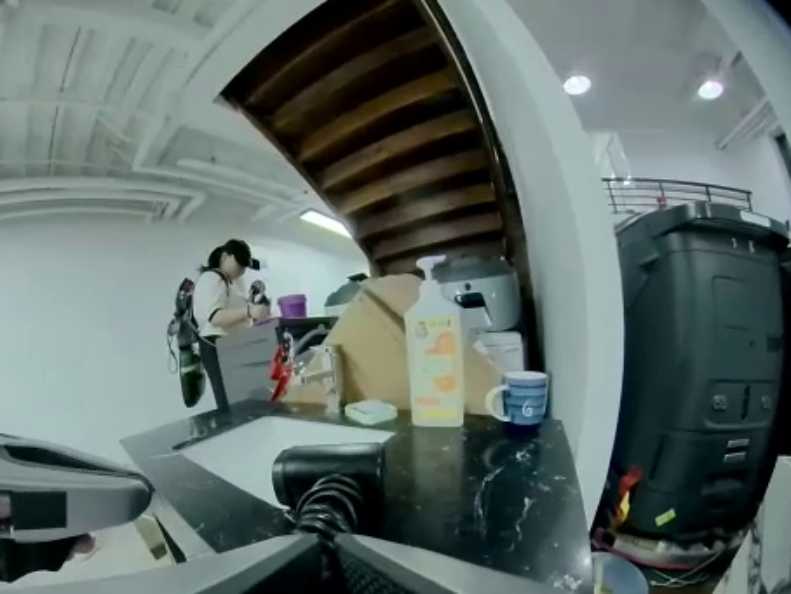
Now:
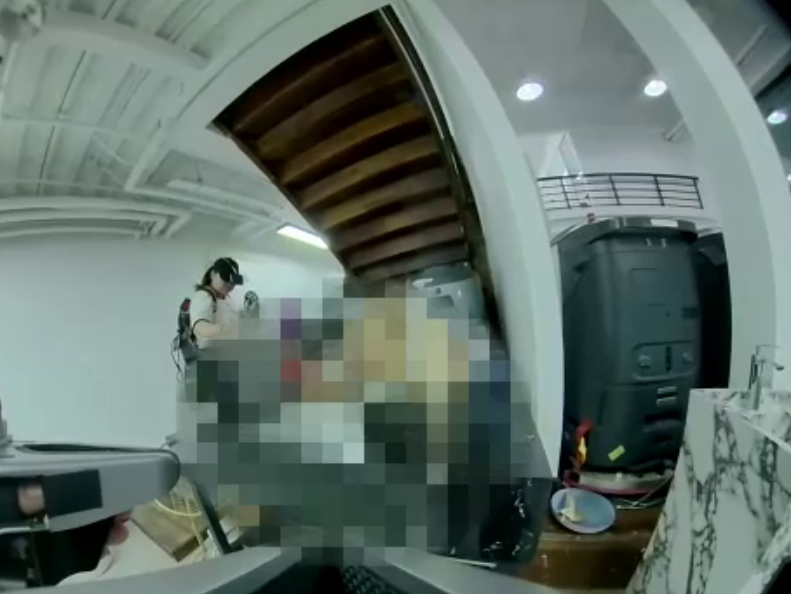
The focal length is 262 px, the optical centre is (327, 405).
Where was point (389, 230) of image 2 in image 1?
[417, 217]
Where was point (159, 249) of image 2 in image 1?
[173, 232]
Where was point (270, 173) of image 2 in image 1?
[286, 151]
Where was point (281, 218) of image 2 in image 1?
[304, 203]
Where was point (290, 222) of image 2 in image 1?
[312, 206]
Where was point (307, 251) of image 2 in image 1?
[333, 240]
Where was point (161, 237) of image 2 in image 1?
[175, 219]
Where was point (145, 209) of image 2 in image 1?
[158, 190]
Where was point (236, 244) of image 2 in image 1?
[256, 229]
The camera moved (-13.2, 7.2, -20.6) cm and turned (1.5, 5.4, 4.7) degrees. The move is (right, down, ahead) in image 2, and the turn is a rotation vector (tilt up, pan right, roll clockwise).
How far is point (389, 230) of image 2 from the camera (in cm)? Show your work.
In image 1: (417, 217)
Lens distortion: too large to triangulate
Estimated depth ~ 207.2 cm
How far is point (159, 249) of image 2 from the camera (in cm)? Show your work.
In image 1: (173, 232)
Lens distortion: too large to triangulate
Estimated depth ~ 221.0 cm
